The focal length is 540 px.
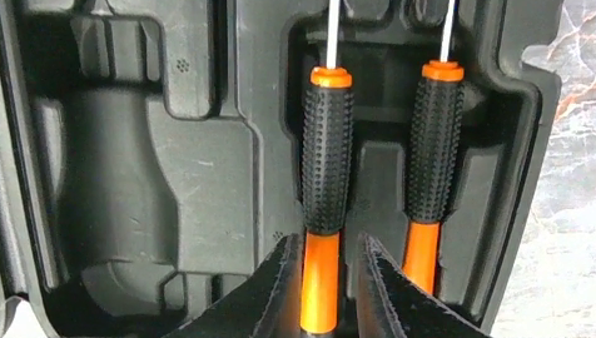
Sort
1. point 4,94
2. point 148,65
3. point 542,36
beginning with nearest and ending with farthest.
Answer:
point 542,36
point 4,94
point 148,65

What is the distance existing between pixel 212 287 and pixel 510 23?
0.127 metres

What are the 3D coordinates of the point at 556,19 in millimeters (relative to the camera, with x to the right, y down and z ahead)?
(62, -36, 125)

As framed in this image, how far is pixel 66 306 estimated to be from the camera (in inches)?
7.00

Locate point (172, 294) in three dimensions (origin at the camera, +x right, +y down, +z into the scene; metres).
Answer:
(-0.044, 0.045, 0.195)

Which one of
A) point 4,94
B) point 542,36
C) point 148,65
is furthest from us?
point 148,65

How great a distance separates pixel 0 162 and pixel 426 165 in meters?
0.119

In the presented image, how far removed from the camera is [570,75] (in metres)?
0.161

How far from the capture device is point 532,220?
0.179 metres

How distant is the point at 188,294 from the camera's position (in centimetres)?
19.1

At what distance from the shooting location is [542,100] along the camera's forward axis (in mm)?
133

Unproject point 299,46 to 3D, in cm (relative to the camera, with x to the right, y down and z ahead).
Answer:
(0.1, -3.2, 14.5)

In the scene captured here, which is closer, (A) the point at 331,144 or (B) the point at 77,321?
(A) the point at 331,144

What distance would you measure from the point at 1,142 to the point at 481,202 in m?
0.134

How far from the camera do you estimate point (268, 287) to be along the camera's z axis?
0.338ft

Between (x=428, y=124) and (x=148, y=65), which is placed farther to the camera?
(x=148, y=65)

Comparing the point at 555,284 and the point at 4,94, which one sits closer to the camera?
the point at 4,94

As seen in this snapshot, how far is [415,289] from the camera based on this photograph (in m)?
0.099

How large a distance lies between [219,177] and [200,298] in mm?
49

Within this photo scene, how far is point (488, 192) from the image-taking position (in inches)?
5.95

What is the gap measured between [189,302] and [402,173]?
0.090 meters

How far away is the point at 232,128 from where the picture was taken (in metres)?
0.160
